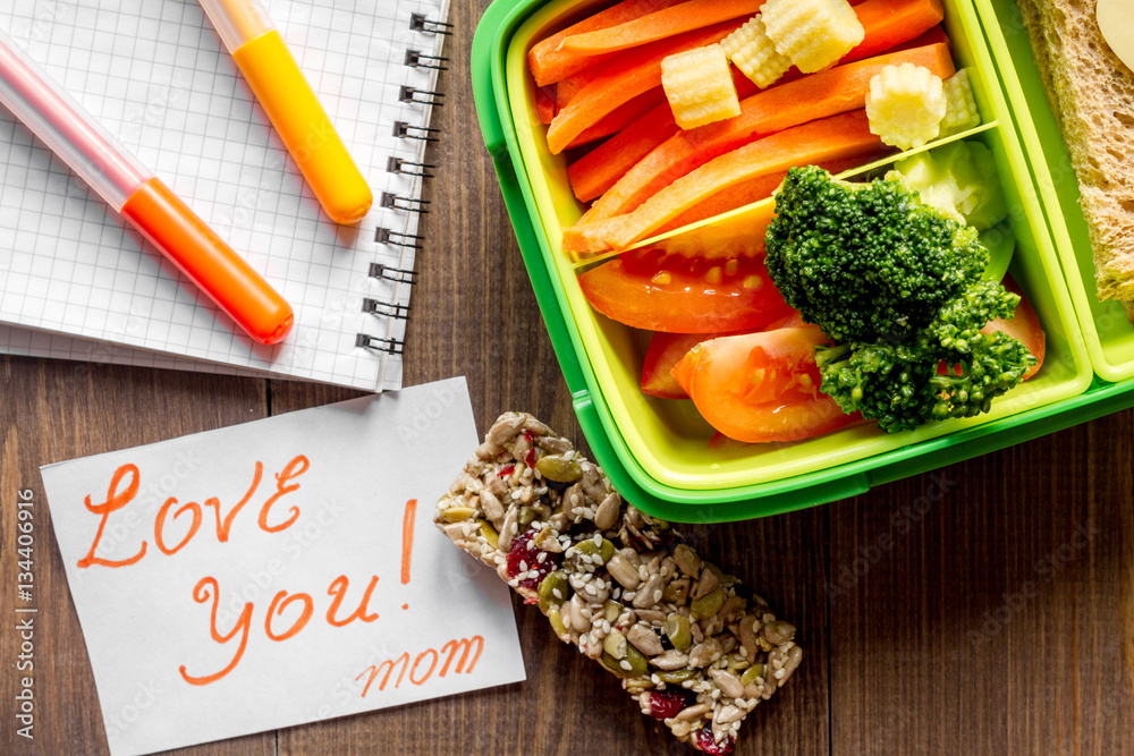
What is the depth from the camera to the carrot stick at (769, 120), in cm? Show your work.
Edges: (585, 214), (950, 58)
Real size parallel to the image plane: about 8.9 cm
Size in pixels = sqrt((950 - 585)^2 + (214 - 58)^2) = 397 px
Focal length: about 2590 px
Distance from the camera = focal length * real size / size in pixels = 2590 * 8.9 / 397 = 58.1 cm
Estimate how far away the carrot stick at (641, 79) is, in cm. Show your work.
Edges: (548, 147), (740, 19)
Real size parallel to the image plane: about 5.2 cm
Size in pixels = sqrt((740 - 548)^2 + (147 - 19)^2) = 231 px
Distance from the camera = focal length * real size / size in pixels = 2590 * 5.2 / 231 = 58.3 cm
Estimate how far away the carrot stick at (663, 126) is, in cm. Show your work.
Edges: (572, 187), (742, 74)
Real size parallel to the image plane: about 4.6 cm
Size in pixels = sqrt((742 - 572)^2 + (187 - 74)^2) = 204 px
Distance from the camera = focal length * real size / size in pixels = 2590 * 4.6 / 204 = 58.4 cm
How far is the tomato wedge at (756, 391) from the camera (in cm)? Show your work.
Edges: (672, 369), (862, 418)
Real size parallel to the image plane: about 4.4 cm
Size in pixels = sqrt((862 - 672)^2 + (418 - 369)^2) = 196 px
Distance from the camera = focal length * real size / size in pixels = 2590 * 4.4 / 196 = 58.1 cm
